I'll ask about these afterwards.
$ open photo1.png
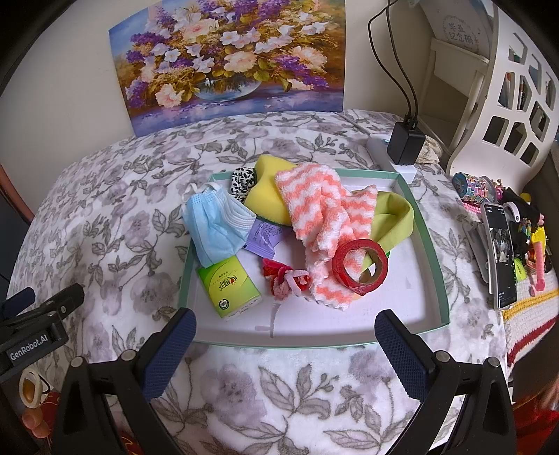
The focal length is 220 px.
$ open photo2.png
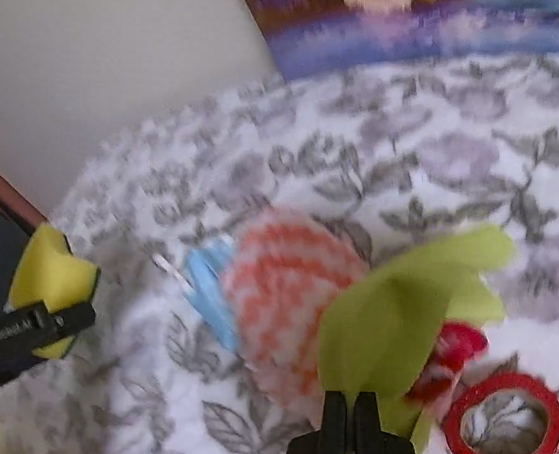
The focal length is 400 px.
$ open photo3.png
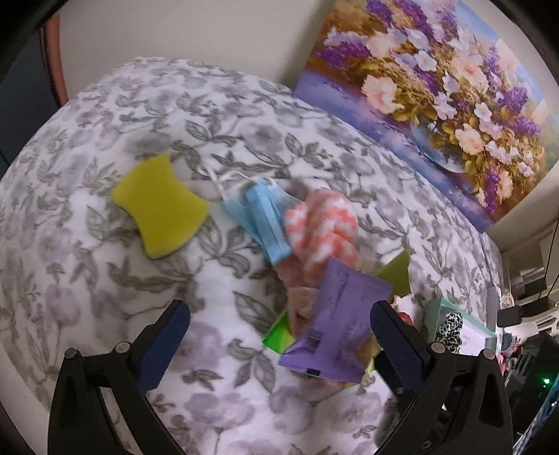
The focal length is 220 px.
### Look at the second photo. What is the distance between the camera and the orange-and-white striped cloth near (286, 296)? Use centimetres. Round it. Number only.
20

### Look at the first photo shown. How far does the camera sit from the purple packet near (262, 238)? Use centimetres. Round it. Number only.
23

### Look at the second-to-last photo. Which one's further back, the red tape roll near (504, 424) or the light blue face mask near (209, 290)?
light blue face mask

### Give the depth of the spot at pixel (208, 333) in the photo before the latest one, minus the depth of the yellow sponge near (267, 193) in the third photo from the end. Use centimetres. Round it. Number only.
7

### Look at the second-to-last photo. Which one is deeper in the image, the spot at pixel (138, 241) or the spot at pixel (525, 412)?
spot at pixel (138, 241)

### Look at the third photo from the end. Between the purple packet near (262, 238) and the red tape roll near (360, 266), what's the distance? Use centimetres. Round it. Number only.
11

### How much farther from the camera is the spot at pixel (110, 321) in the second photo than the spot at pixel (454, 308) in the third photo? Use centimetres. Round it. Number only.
14

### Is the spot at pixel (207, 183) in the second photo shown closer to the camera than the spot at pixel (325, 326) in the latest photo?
nope

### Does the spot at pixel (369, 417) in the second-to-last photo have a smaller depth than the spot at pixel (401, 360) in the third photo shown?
nope

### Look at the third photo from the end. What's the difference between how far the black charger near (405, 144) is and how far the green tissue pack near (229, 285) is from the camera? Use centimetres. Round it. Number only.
5

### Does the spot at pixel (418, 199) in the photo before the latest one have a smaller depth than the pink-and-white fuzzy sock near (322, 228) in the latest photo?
nope

